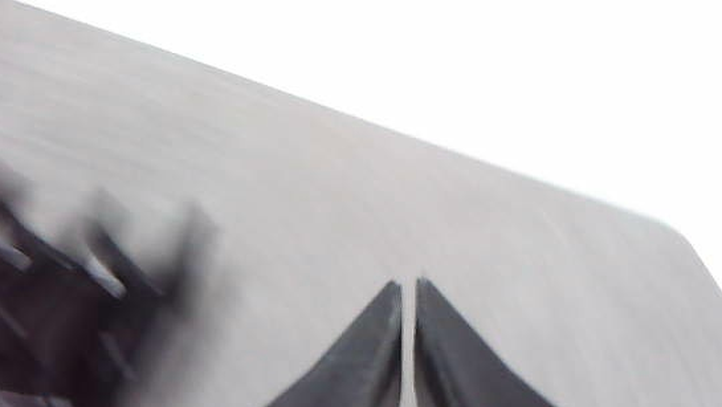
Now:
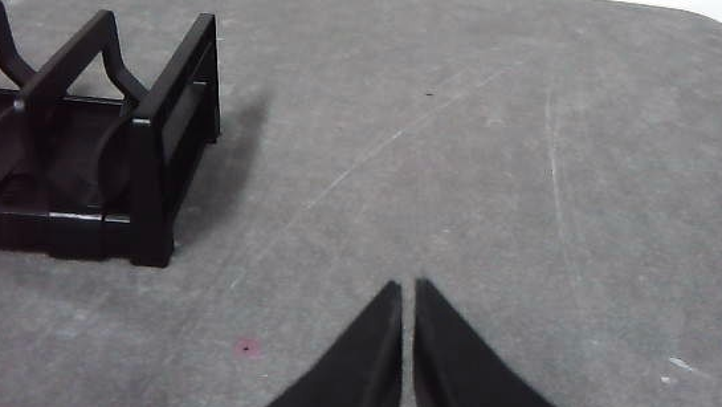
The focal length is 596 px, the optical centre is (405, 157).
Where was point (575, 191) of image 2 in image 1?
hidden
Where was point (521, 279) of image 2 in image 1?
out of view
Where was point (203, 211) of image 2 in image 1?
[149, 383]
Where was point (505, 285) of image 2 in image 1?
out of view
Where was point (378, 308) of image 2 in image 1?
on the gripper
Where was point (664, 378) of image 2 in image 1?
out of view
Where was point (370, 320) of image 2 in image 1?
on the gripper
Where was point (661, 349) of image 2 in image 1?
out of view
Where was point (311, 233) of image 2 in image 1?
out of view
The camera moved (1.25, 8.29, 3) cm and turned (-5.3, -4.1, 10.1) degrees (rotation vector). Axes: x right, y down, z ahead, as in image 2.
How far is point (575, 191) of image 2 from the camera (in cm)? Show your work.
Match in image 1: hidden, so can't triangulate
Depth by eye ≈ 37.2 cm
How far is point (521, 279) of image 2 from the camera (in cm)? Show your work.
Match in image 1: out of view, so can't triangulate
Depth by eye ≈ 30.1 cm
